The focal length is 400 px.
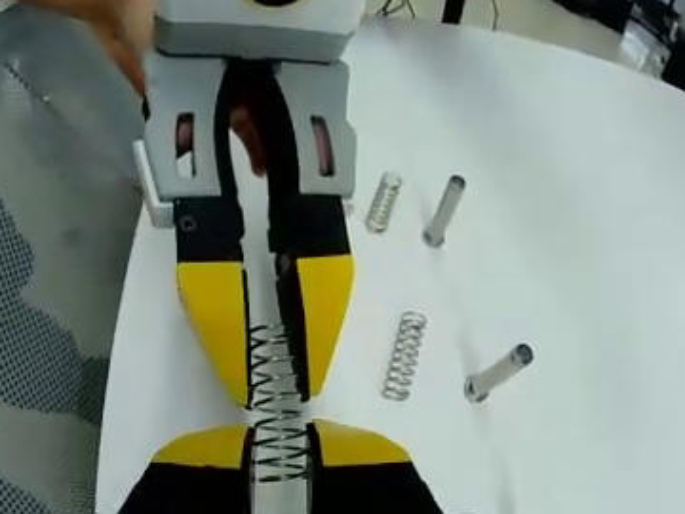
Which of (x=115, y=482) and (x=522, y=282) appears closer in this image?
(x=115, y=482)

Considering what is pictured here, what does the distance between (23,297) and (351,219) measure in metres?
0.229

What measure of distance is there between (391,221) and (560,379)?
0.552 ft

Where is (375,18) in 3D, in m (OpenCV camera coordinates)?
(0.065, -0.359, 0.536)

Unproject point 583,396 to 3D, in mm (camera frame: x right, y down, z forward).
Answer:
(171, 94, 232)

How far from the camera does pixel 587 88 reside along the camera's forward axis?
0.513 m

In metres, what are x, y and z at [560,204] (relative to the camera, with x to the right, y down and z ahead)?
(0.206, -0.046, 0.337)

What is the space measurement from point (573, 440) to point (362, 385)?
0.151 m

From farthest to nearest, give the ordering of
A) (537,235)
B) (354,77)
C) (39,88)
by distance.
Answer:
(354,77)
(537,235)
(39,88)

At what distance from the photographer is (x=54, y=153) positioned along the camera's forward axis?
0.219 meters

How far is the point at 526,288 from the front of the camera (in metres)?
0.277

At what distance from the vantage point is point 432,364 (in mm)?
236

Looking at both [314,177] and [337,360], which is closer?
[314,177]

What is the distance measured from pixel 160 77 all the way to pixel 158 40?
0.013 metres

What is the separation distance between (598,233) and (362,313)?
0.813 feet

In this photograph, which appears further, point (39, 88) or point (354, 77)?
point (354, 77)

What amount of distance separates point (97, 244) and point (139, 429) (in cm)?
13.8

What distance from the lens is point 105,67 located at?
26.7 centimetres

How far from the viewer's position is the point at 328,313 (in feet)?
0.447

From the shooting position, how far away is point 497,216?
1.032 feet

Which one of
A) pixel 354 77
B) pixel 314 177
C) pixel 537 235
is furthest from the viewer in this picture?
pixel 354 77

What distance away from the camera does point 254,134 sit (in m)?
0.174

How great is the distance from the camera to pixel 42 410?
18.2 cm
